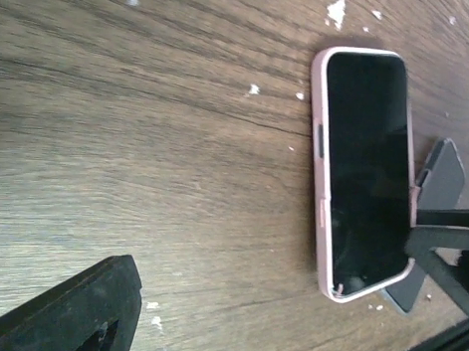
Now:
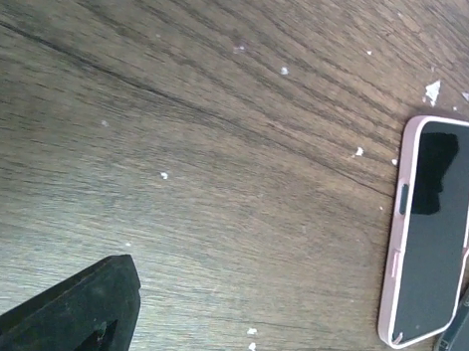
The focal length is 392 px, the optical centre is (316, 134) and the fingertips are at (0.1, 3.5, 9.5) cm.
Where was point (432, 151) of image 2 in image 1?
[346, 85]
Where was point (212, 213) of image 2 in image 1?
[65, 186]
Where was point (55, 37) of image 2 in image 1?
out of view
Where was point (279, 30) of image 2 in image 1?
out of view
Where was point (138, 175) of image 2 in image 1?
out of view
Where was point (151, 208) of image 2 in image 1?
out of view
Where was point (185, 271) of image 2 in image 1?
[44, 259]
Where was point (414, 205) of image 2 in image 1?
[332, 146]
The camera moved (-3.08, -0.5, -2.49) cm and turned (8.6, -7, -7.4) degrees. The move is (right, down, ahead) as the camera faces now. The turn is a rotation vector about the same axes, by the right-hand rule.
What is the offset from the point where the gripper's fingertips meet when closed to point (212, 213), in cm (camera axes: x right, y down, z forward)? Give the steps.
Same point in image 1: (65, 186)
Lens distortion: small
With the camera's turn undone = (65, 186) rotated by (-8.6, 7, 7.4) degrees = (115, 213)
Parallax in x = 115 - 212 = -97 px
Pixels from centre = 115 - 316 = -201 px
Depth = (focal length * move right - pixels from centre * move ahead) / parallax = (392 * (-3.08) - (-201) * (-2.49)) / (-97) = (-1207.36 - 500.49) / (-97) = -1707.85 / (-97) = 17.6 cm
Right of the camera = (x - centre x) * depth / focal length = (212 - 316) * 17.6 / 392 = -4.7 cm
Down from the camera = (y - centre y) * depth / focal length = (213 - 134) * 17.6 / 392 = 3.5 cm
Offset = (right, down, depth) - fingertips = (-4.7, 3.5, 17.6) - (0.1, 3.5, 9.5) = (-4.8, 0.0, 8.1) cm
Would the fingertips close on that exact spot? no
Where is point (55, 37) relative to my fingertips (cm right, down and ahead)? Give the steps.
Same point in image 1: out of view, so can't triangulate
Depth by eye: about 12.9 cm
Right of the camera: about -8.7 cm
Down from the camera: about -3.3 cm
Offset = (right, down, depth) - fingertips = (-8.7, -3.3, 12.9) - (0.1, 3.5, 9.5) = (-8.8, -6.8, 3.4) cm
Would the fingertips close on that exact spot? no
